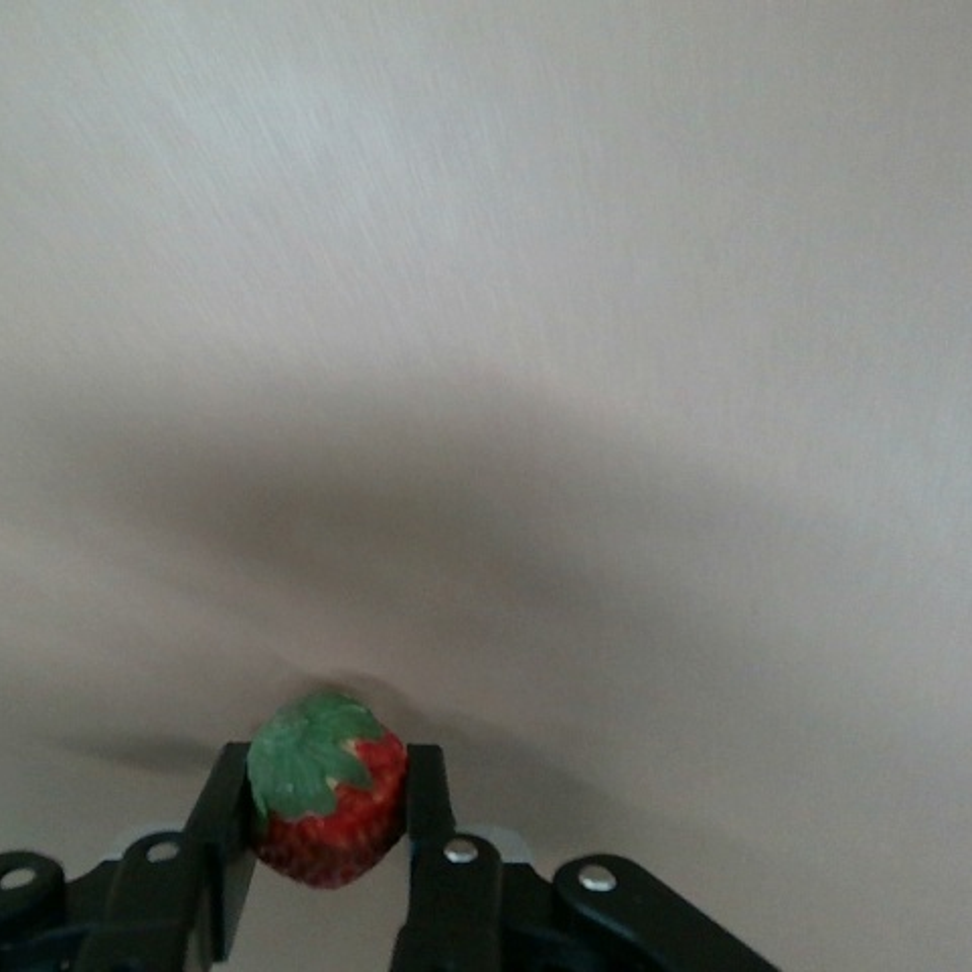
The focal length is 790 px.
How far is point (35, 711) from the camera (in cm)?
16.7
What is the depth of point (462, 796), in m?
0.171
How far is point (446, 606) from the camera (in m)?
0.162
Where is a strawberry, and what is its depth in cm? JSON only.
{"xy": [325, 764], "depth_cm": 13.4}
